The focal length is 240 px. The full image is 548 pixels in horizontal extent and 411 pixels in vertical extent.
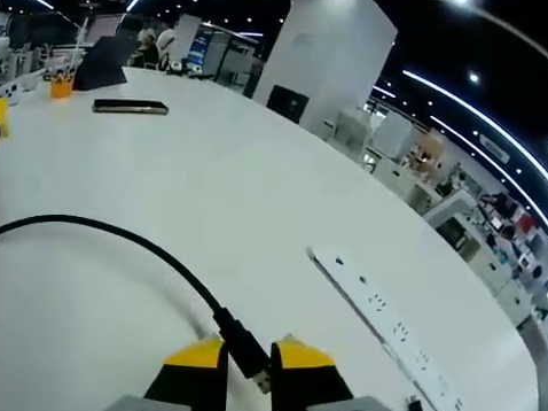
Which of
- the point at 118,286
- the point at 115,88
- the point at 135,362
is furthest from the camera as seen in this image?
the point at 115,88

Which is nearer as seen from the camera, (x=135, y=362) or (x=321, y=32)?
(x=135, y=362)

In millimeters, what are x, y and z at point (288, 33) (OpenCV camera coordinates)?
(255, -2258, 2596)

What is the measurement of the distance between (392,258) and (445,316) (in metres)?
0.129

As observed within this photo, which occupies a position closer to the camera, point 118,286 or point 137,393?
point 137,393

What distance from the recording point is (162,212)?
20.8 centimetres

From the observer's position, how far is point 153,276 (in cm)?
14.9

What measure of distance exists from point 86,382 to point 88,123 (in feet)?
1.290

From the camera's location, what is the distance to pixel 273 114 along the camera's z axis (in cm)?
104.4

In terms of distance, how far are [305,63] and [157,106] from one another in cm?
254.4

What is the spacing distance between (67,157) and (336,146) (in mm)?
2414

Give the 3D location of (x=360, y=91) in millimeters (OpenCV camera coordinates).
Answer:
(1132, -1465, 2718)

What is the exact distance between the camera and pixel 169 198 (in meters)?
0.231

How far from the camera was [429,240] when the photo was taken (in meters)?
0.518

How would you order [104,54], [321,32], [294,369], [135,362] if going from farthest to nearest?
[321,32], [104,54], [135,362], [294,369]

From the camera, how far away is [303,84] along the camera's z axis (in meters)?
2.515

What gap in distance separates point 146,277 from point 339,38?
9.321ft

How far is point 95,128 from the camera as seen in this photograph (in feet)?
0.974

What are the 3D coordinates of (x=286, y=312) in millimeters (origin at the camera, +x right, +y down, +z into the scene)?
(11, 82, 173)

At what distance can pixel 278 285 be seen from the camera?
0.195m

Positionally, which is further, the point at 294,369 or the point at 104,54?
the point at 104,54

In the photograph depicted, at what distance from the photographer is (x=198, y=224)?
21.7cm

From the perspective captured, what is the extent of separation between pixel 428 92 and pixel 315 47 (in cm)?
323.4
